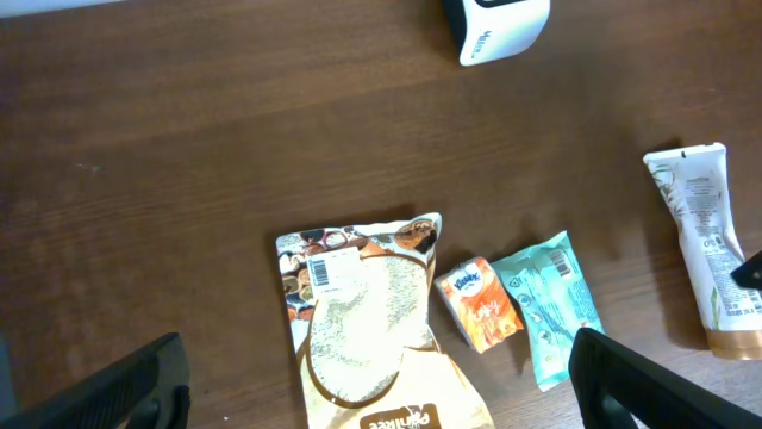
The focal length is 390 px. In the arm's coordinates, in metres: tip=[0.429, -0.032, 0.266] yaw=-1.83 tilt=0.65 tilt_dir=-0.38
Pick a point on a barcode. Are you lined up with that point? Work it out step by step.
Barcode: at (556, 255)
Spot straight below the gripper: (353, 307)
Offset right in the image ≈ 0.189 m
Offset up in the image ≈ 0.048 m
Image right, in the arm's axes = (cos(yaw), sin(yaw)) = (cos(-1.83), sin(-1.83)) = (-0.256, -0.967)
Image up, in the arm's axes = (-sin(yaw), cos(yaw)) = (0.967, -0.256)
Move = offset right × image right + offset up × image up = 0.189 × (-0.256, -0.967) + 0.048 × (0.967, -0.256) = (-0.002, -0.195) m
New position = tip + move = (0.429, -0.032) + (-0.002, -0.195) = (0.427, -0.227) m
Distance to move = √((-0.002)² + (-0.195)²) = 0.195 m
Lined up (within 0.02 m)? 0.195 ≥ 0.02, so no
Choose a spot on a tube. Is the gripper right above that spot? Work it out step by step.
Tube: at (688, 168)
Spot straight below the gripper: (353, 307)
Offset right in the image ≈ 0.344 m
Offset up in the image ≈ 0.142 m
Image right, in the arm's axes = (cos(yaw), sin(yaw)) = (cos(-1.83), sin(-1.83)) = (-0.256, -0.967)
Image up, in the arm's axes = (-sin(yaw), cos(yaw)) = (0.967, -0.256)
Move = offset right × image right + offset up × image up = 0.344 × (-0.256, -0.967) + 0.142 × (0.967, -0.256) = (0.049, -0.369) m
New position = tip + move = (0.429, -0.032) + (0.049, -0.369) = (0.478, -0.401) m
Distance to move = √(0.049² + (-0.369)²) = 0.372 m
Lined up (within 0.02 m)? 0.372 ≥ 0.02, so no
